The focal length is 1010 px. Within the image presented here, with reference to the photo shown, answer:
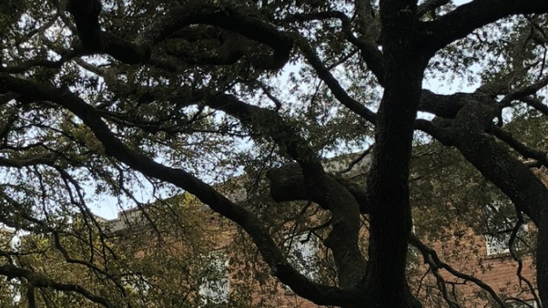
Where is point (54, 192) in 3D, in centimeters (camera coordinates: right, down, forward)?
(-304, 54, 1374)

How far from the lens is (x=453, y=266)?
25.4 meters

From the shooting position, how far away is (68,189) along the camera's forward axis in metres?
13.7

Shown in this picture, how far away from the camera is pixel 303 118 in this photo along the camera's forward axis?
41.1 feet

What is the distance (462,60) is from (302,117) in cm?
236

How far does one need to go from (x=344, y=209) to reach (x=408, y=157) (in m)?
1.87

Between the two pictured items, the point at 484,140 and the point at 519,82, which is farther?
the point at 519,82

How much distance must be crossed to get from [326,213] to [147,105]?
20.2 ft

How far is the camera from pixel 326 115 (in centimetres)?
1409

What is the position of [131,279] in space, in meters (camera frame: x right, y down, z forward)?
(-2.13, 1.88, 14.99)

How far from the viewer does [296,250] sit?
15411 millimetres

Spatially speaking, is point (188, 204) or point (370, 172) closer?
point (370, 172)

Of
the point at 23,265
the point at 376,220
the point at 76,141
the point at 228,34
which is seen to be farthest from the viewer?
the point at 23,265

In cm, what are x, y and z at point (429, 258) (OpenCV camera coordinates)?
(202, 138, 1366)

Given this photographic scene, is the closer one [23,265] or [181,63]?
[181,63]

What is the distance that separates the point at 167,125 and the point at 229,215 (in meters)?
1.55

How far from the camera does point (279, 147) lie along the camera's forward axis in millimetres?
11266

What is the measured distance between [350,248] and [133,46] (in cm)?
308

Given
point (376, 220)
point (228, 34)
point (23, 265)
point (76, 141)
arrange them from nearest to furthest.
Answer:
point (376, 220), point (228, 34), point (76, 141), point (23, 265)

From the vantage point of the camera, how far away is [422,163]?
15413mm

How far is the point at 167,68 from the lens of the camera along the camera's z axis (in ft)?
33.9

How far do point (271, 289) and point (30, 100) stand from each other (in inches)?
280

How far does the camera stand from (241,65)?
10485 millimetres
